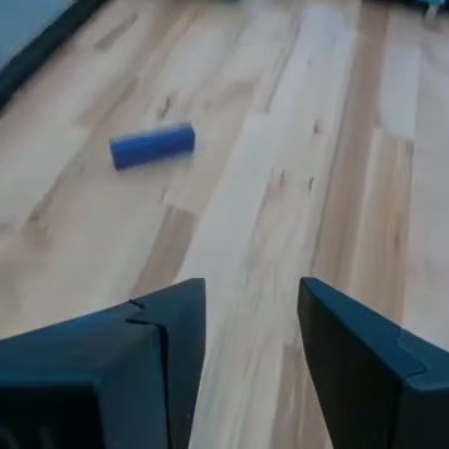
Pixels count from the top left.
By how much should the gripper move forward to bring its tips level with the dark blue block @ 137,149 in centimetres?
26.4
Is the dark blue block @ 137,149 located at the right of the gripper, in this picture?
no
